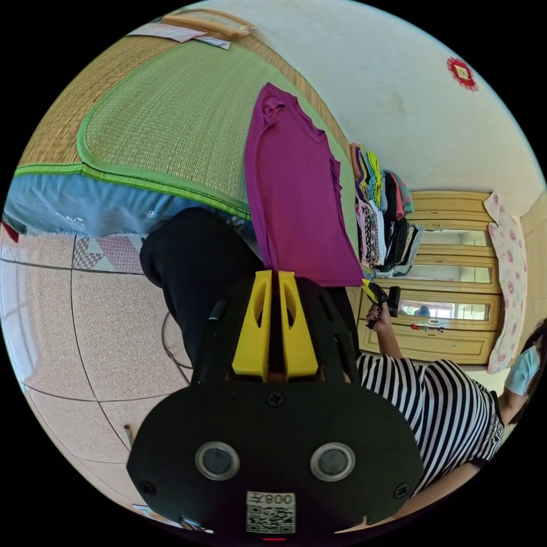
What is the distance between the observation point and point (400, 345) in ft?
5.144

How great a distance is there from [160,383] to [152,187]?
3.457 ft

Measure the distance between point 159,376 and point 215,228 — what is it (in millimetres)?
984

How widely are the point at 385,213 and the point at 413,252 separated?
1.713 ft

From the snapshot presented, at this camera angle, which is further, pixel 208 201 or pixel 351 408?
pixel 208 201

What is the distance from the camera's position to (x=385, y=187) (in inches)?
53.18

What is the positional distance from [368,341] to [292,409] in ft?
7.664

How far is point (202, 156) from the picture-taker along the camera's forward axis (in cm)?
23.3

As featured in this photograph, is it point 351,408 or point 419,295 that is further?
point 419,295

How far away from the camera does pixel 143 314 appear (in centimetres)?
64.4

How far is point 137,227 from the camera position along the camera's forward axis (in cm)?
26.6

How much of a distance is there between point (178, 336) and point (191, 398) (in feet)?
3.150

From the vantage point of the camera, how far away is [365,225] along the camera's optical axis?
1059mm

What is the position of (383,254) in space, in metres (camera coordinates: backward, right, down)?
(-1.021, 0.789, -0.183)

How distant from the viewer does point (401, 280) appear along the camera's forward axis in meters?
1.659

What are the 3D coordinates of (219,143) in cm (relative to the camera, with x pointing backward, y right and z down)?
(-25.5, -12.3, -28.8)

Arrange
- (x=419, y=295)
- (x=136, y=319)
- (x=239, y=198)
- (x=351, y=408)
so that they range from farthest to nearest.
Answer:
(x=419, y=295)
(x=136, y=319)
(x=239, y=198)
(x=351, y=408)

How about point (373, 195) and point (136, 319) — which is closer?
point (136, 319)

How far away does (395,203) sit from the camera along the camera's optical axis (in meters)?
1.329

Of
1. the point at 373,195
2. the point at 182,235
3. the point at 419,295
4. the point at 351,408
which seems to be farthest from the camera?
the point at 419,295

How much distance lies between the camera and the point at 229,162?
0.918 ft

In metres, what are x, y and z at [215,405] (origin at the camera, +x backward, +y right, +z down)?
(-0.044, -0.022, 0.045)

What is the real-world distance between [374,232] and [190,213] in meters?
1.198
